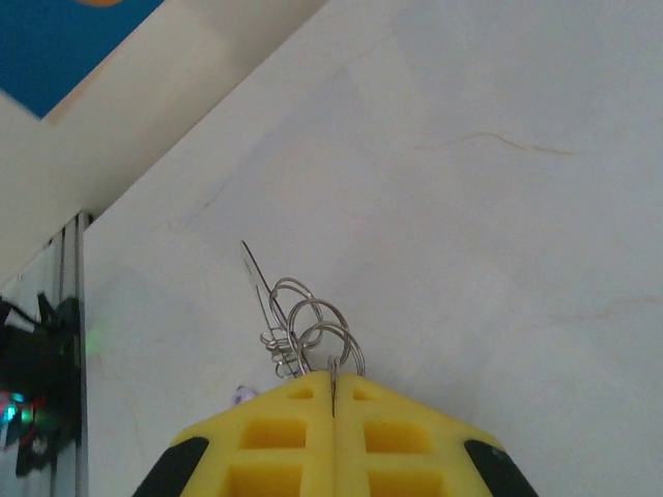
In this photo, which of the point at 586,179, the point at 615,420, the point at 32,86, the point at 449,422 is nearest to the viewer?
the point at 449,422

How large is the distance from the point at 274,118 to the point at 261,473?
1.526 feet

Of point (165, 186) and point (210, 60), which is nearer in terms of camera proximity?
point (165, 186)

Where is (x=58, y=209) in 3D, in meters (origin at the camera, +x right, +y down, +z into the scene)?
(-0.424, -0.061, 0.632)

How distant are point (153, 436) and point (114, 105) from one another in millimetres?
483

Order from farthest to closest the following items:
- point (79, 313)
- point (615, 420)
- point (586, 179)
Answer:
point (79, 313), point (586, 179), point (615, 420)

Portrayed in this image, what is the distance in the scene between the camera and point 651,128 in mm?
235

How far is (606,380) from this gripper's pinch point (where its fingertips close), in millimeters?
155

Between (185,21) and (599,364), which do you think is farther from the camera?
(185,21)

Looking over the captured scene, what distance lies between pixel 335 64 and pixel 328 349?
35.0cm

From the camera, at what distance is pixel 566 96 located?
27.9 centimetres

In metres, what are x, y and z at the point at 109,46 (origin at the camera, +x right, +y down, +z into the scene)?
(-0.299, -0.275, 0.547)

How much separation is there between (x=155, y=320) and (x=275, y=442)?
0.353 m

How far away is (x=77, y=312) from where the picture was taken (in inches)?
18.63

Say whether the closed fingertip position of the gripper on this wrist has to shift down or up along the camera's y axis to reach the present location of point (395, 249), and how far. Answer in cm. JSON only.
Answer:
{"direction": "up", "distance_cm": 3.3}

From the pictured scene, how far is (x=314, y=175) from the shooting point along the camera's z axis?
1.246 feet

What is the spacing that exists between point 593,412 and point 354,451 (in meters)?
0.170

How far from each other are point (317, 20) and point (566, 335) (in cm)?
53.9

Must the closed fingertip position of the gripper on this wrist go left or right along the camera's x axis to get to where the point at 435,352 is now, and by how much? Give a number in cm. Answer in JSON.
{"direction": "right", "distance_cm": 5.9}

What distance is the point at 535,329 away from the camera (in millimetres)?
210

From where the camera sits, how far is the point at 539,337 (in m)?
0.207

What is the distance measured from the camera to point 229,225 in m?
0.409

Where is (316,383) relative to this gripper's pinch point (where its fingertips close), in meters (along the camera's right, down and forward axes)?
(-0.004, -0.006, -0.010)

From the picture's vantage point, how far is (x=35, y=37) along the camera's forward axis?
20.03 inches

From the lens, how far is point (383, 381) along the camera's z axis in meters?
0.238

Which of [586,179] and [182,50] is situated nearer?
[586,179]

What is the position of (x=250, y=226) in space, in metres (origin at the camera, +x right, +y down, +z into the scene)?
(-0.076, -0.021, 0.389)
